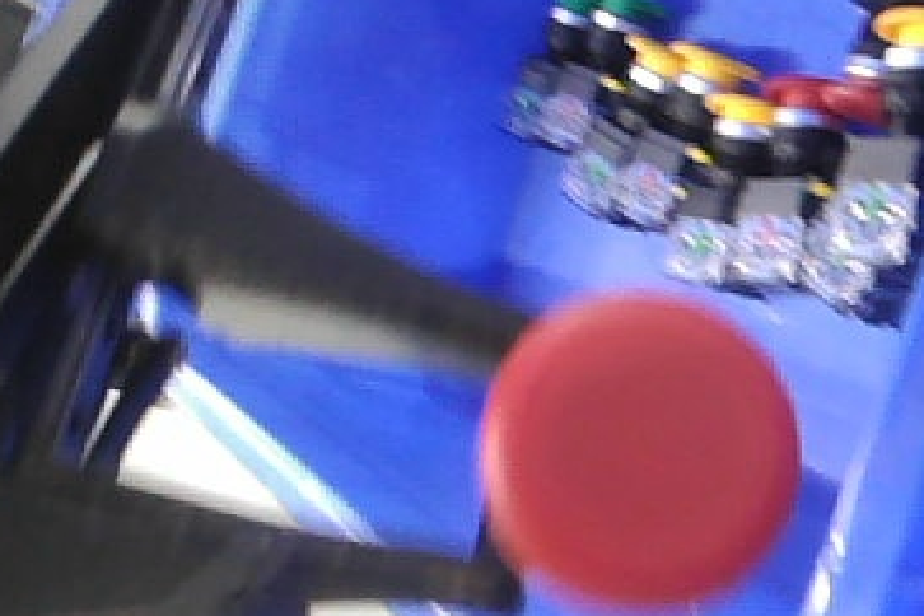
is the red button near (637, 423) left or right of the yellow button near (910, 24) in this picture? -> Left
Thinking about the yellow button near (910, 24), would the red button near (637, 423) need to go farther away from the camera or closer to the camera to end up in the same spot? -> Farther
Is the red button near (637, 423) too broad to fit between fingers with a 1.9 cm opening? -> Yes
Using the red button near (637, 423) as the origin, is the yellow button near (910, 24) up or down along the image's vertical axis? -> Up
